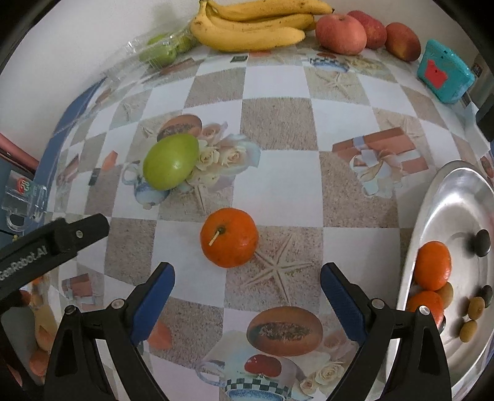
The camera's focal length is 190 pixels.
If rows were numbered upward starting from the bottom edge, which of the green pear-like fruit at (170, 160) or the orange at (228, 233) would be in a lower-numbered row?
Answer: the orange
Suppose the photo is turned upside down. Does the green pear-like fruit at (170, 160) end up nearer the top than the orange at (228, 233)?
Answer: no
